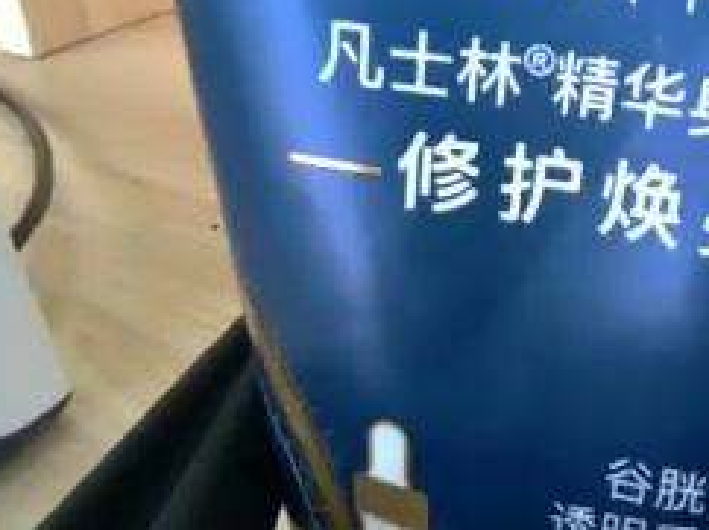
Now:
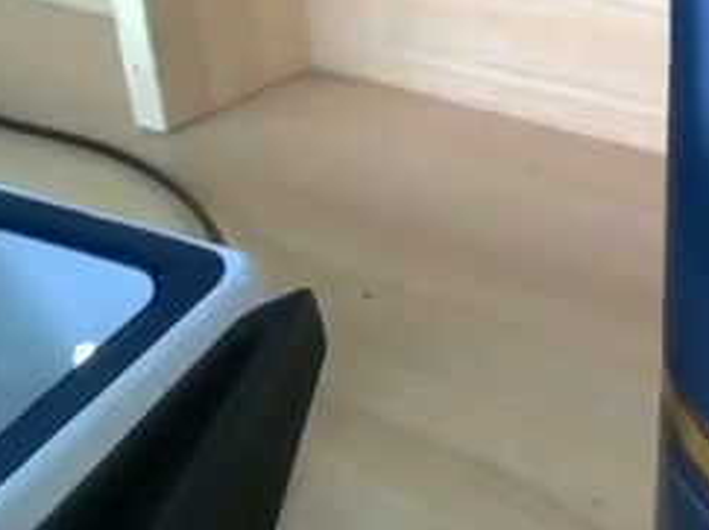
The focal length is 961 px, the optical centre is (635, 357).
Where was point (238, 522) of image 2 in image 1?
on the gripper
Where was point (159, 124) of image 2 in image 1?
[24, 48]
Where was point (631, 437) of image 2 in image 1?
hidden
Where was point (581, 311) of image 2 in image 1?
hidden
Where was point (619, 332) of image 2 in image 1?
hidden
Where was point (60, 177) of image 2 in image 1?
out of view
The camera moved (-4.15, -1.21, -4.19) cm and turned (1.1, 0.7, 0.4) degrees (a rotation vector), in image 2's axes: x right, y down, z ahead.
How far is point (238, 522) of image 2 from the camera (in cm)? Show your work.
Same point in image 1: it moves with the camera, so can't triangulate
Depth by eye ≈ 9.4 cm
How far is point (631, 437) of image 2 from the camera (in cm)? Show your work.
Same point in image 1: hidden, so can't triangulate
Depth by eye ≈ 29.3 cm
